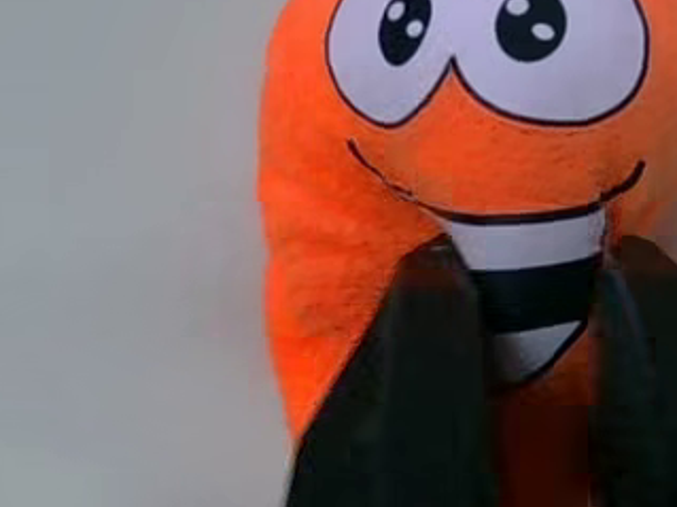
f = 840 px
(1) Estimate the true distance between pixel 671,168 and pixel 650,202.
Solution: 0.004 m
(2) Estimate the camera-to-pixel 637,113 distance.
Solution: 0.082 m
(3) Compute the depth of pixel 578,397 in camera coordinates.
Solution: 0.085 m
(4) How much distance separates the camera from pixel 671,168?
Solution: 0.089 m
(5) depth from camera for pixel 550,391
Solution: 0.085 m
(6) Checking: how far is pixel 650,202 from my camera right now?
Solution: 0.091 m
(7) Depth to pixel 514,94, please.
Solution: 0.081 m
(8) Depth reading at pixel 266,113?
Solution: 0.105 m
